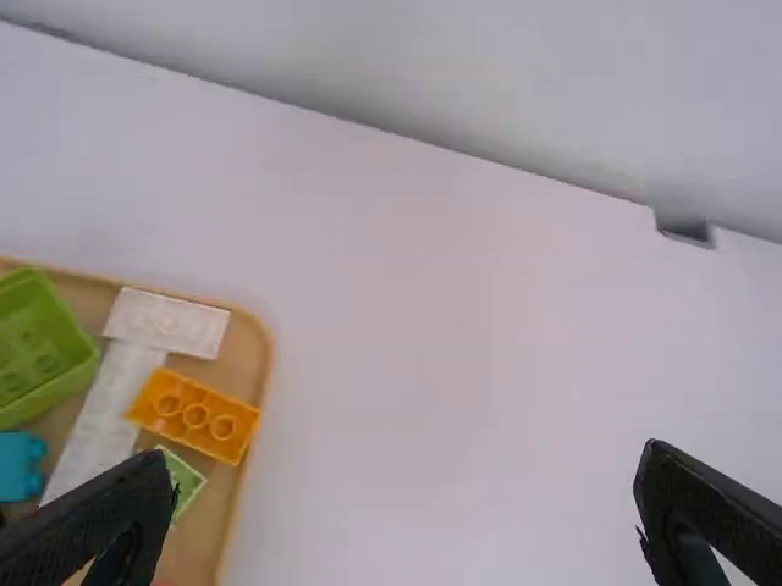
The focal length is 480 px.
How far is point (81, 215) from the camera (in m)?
0.314
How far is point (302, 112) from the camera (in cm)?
40.0
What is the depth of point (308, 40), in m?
0.373
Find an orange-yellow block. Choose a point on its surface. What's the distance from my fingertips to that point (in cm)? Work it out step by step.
Where the fingertips would meet: pixel (404, 470), depth: about 9.5 cm
Orange-yellow block: pixel (175, 405), depth: about 26.2 cm
Ahead = object depth - fingertip depth = 26.2 - 9.5 = 16.7 cm
Right of the fingertips: about -12.5 cm
Down from the fingertips: about 2.5 cm
Total distance = sqrt(ahead^2 + right^2 + down^2) = sqrt(16.7^2 + (-12.5)^2 + 2.5^2) = 21.0 cm
